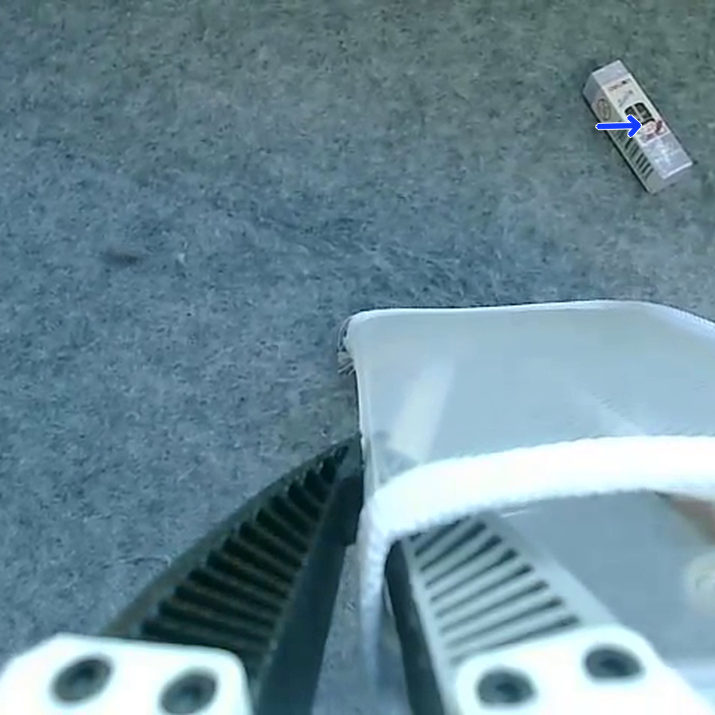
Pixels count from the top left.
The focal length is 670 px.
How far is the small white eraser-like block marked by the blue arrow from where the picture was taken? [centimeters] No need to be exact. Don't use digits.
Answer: twenty-nine centimetres
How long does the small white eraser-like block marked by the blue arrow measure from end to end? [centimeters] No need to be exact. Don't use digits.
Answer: six centimetres
